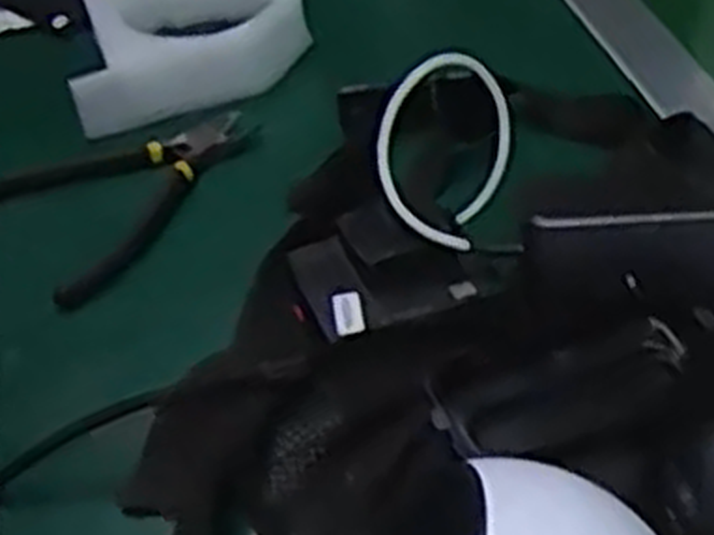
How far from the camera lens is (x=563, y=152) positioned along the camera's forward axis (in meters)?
0.61

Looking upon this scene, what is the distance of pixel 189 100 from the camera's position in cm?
70.3

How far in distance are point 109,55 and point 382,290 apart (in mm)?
272

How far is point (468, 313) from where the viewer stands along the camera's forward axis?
0.49 metres

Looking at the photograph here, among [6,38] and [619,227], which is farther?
[6,38]

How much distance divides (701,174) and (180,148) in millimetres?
279

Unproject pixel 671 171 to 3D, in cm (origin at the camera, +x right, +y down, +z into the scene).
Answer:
(13.6, -4.2, 52.8)

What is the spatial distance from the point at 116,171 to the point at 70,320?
0.12 metres

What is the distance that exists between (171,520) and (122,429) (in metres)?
0.04

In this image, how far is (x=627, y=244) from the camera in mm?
478

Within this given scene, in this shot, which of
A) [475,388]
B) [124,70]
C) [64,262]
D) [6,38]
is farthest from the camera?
[6,38]

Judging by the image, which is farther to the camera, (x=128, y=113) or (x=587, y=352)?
(x=128, y=113)

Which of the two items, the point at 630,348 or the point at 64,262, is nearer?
the point at 630,348

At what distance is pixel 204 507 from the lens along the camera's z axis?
1.548 ft

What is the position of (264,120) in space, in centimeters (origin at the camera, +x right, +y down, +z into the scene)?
(-4.9, -7.8, 66.9)

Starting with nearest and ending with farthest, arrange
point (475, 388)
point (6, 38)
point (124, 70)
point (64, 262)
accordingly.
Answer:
point (475, 388)
point (64, 262)
point (124, 70)
point (6, 38)

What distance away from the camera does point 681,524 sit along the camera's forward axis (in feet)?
1.11

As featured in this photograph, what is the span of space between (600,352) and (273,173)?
0.23 metres

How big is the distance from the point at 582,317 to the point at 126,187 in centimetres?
27.8

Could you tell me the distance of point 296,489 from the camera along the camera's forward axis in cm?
46.7

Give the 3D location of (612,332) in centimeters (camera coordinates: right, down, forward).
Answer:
(9.8, 2.5, 46.5)

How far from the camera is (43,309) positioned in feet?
1.89

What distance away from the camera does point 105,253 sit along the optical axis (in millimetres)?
603
